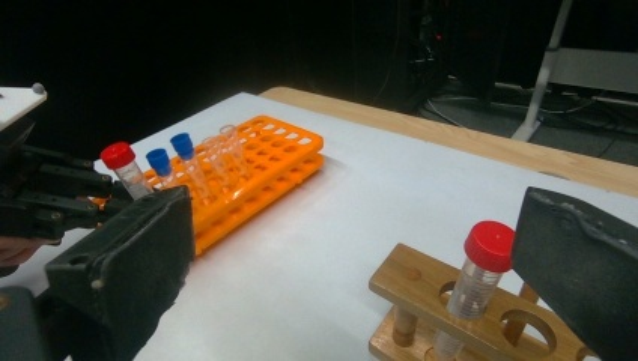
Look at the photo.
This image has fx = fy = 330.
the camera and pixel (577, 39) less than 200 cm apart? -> yes
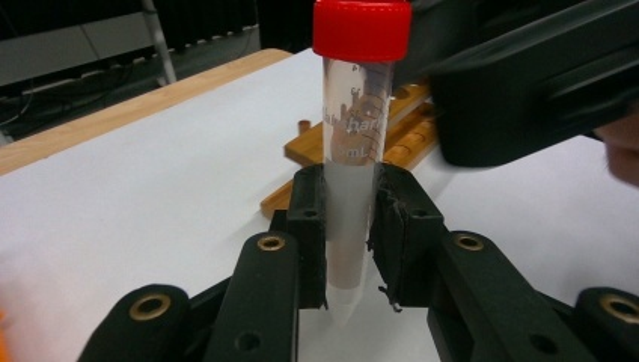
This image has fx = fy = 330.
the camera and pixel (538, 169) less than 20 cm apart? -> no
